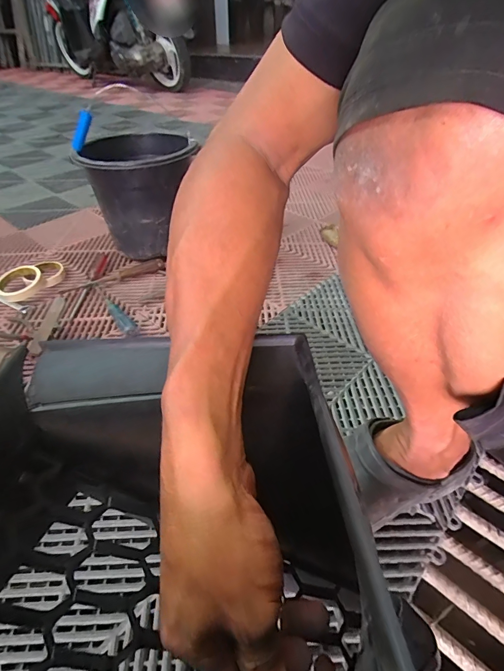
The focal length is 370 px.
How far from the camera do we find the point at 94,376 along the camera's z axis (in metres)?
0.265

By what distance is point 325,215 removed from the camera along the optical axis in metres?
1.086

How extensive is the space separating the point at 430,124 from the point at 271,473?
0.835ft

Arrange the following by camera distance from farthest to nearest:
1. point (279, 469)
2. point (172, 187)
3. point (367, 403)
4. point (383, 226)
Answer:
point (172, 187) > point (367, 403) > point (279, 469) > point (383, 226)

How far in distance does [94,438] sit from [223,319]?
13.3cm

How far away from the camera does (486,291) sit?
0.172 m

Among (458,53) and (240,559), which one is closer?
(458,53)

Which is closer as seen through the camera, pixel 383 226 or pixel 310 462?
pixel 383 226

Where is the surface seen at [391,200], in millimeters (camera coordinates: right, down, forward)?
(58, -56, 153)

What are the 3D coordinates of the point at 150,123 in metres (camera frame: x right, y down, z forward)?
(-0.649, -1.355, 2.346)

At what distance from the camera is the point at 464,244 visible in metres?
0.156

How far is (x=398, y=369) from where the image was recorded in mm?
273

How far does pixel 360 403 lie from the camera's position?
570 mm

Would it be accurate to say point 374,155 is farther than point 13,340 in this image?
No

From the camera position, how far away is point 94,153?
90.1 centimetres

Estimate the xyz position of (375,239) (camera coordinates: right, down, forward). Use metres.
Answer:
(0.057, -0.045, 0.170)

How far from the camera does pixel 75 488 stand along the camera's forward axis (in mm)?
245

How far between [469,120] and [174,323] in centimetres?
17.4

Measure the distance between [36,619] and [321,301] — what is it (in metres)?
0.668

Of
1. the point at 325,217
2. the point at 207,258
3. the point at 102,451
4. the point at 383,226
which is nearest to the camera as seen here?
the point at 383,226

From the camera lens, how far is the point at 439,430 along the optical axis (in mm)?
364

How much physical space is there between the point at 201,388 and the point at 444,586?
39.2 cm
